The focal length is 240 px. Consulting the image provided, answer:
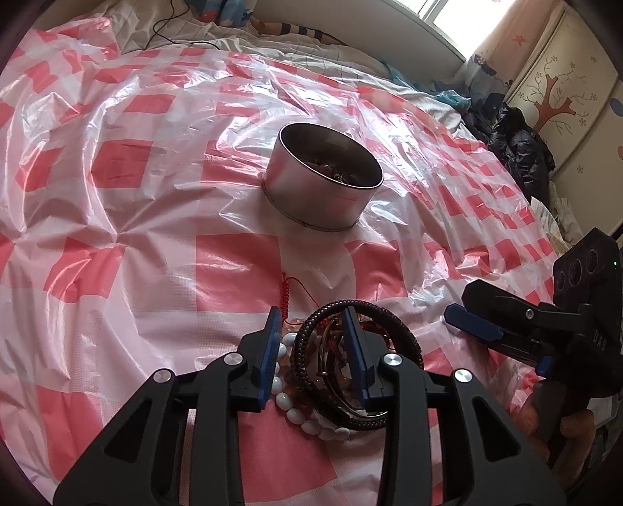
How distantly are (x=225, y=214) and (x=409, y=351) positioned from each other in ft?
0.500

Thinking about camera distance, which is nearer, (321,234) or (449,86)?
(321,234)

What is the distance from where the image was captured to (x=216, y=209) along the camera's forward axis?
16.2 cm

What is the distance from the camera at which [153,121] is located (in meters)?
0.179

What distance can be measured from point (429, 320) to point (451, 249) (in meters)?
0.136

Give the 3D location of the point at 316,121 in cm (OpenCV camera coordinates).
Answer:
(1.1, -20.3, 32.9)

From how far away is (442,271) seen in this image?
215 mm

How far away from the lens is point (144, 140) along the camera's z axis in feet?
0.541

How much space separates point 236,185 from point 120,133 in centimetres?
13.9

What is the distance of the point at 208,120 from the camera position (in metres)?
0.213

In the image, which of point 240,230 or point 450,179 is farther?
point 450,179

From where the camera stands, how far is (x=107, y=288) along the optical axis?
0.332 ft

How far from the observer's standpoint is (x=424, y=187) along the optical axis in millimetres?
302

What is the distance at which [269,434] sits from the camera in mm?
90

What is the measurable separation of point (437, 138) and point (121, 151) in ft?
2.461

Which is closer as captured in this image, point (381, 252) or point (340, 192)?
point (340, 192)

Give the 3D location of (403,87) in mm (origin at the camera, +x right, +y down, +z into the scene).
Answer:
(334, -590, 655)
